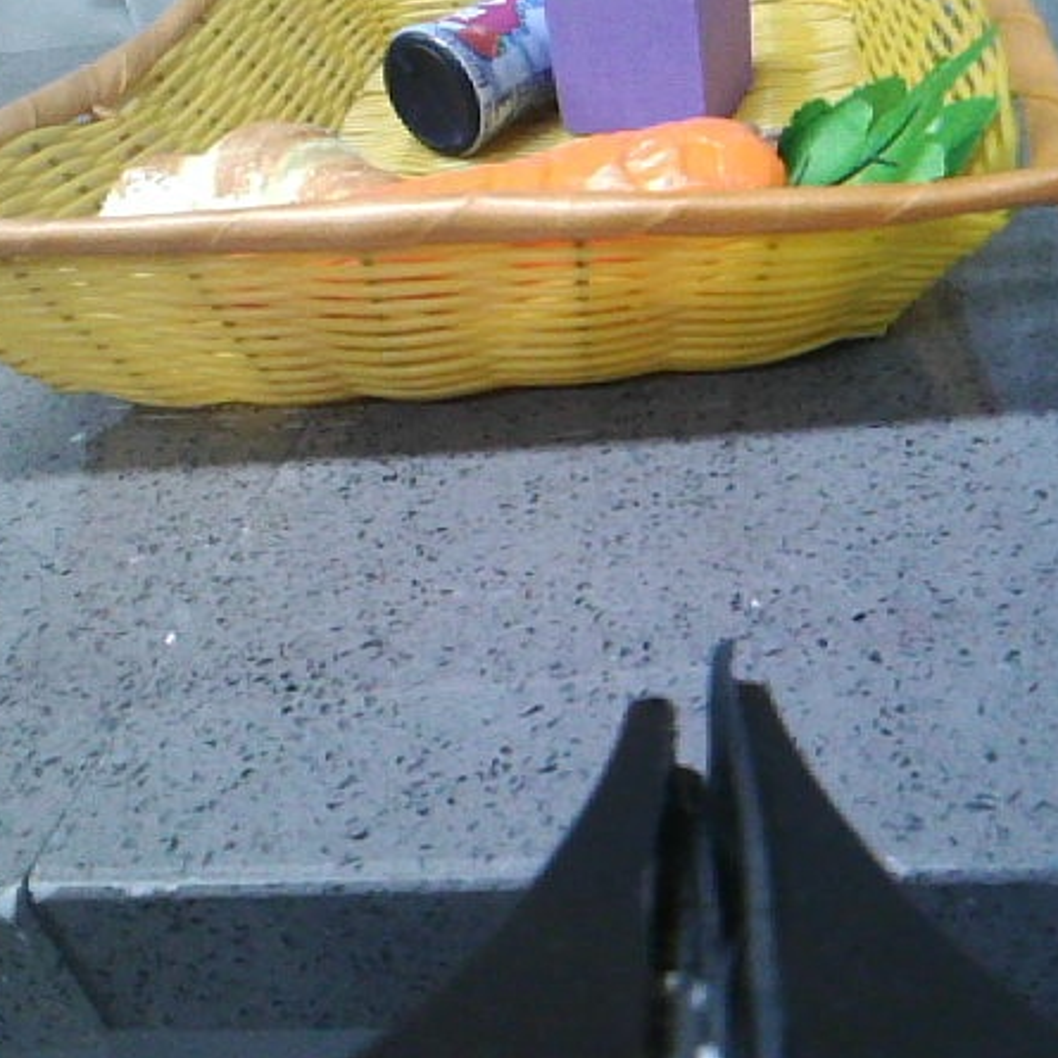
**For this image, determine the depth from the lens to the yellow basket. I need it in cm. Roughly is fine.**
It's about 26 centimetres away.

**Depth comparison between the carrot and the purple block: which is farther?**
That would be the purple block.

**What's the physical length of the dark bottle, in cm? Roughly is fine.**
About 7 centimetres, I think.

